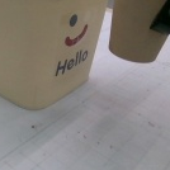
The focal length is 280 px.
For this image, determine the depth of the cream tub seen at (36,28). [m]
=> 0.28 m
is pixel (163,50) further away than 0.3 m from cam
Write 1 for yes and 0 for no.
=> 1
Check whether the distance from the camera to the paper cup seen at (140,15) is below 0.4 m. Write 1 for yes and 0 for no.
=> 1
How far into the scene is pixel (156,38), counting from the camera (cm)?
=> 30 cm
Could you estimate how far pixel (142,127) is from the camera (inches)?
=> 14 in
